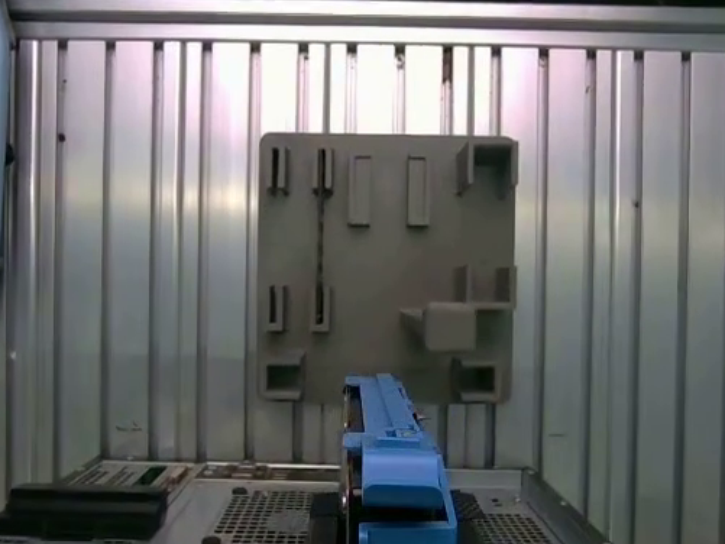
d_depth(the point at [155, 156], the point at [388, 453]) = 34.5 centimeters
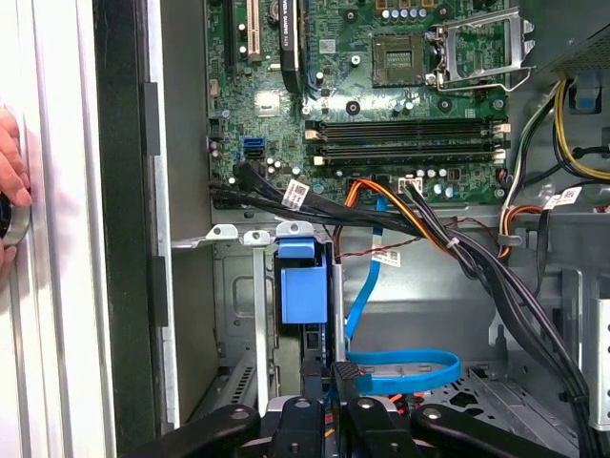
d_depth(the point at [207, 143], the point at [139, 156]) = 13.9 centimeters
